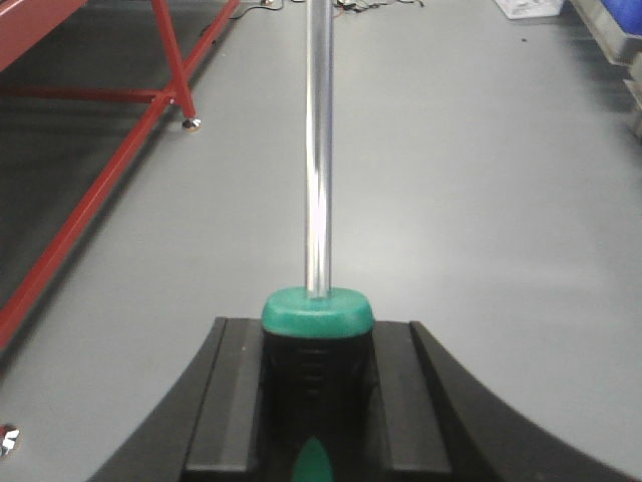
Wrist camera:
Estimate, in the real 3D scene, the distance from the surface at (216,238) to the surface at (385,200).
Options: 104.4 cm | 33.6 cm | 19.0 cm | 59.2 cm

59.2 cm

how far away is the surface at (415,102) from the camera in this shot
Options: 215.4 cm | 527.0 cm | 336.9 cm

215.4 cm

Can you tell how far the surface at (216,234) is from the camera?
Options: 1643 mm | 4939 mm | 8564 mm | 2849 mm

1643 mm

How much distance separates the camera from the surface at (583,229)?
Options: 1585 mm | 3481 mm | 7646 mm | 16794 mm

1585 mm

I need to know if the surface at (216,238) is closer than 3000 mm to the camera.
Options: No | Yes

Yes

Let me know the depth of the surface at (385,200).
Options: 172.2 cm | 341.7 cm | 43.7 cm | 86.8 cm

172.2 cm

